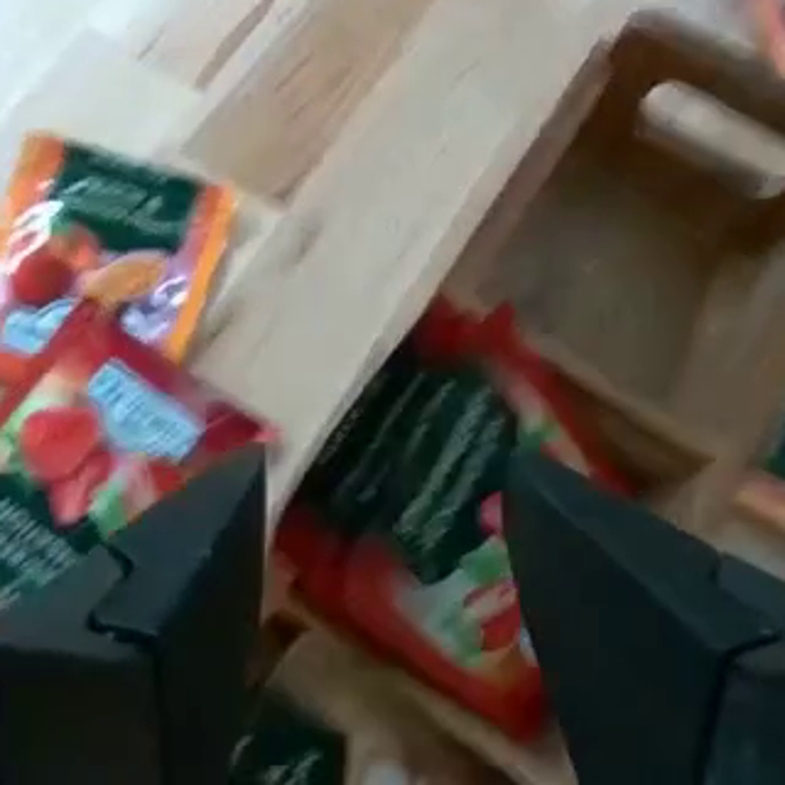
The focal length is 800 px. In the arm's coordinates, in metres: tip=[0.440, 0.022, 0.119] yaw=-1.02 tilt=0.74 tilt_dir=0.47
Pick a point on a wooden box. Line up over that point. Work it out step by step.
Wooden box: at (663, 256)
Spot straight below the gripper: (367, 542)
Offset right in the image ≈ 0.090 m
Offset up in the image ≈ 0.085 m
Image right, in the arm's axes = (cos(yaw), sin(yaw)) = (cos(-1.02), sin(-1.02)) = (0.523, -0.852)
Image up, in the arm's axes = (-sin(yaw), cos(yaw)) = (0.852, 0.523)
Move = offset right · image right + offset up · image up = 0.090 · (0.523, -0.852) + 0.085 · (0.852, 0.523) = (0.119, -0.032) m
Target = tip + move = (0.440, 0.022) + (0.119, -0.032) = (0.559, -0.010) m
Length of the move = √(0.119² + (-0.032)²) = 0.123 m
Lined up to begin with (within 0.02 m)? 0.123 ≥ 0.02, so no
